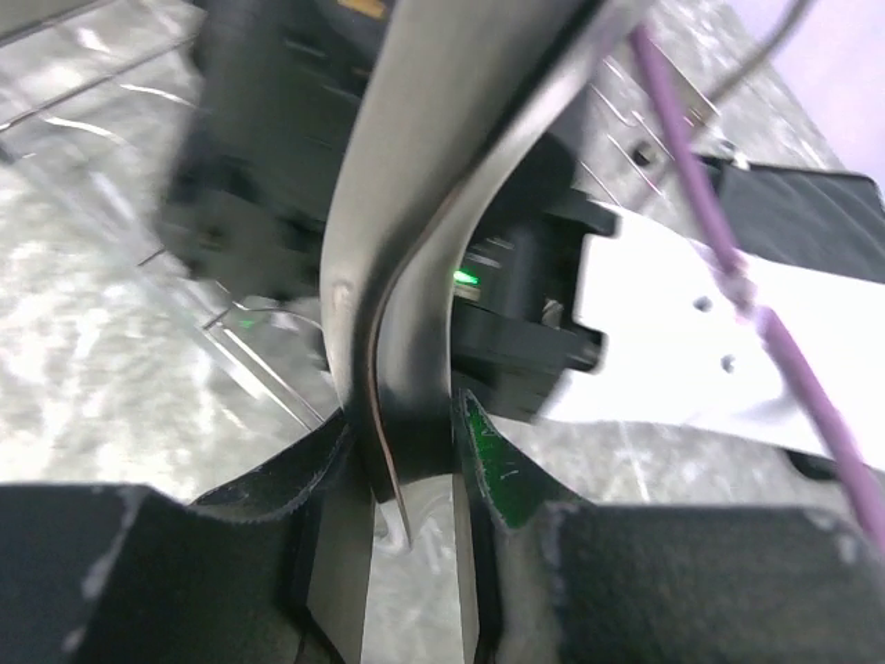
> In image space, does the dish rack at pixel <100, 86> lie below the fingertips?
No.
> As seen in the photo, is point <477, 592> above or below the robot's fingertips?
Point <477, 592> appears below the robot's fingertips in the photo.
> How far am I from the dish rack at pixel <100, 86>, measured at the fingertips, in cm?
The dish rack at pixel <100, 86> is 29.2 centimeters away.
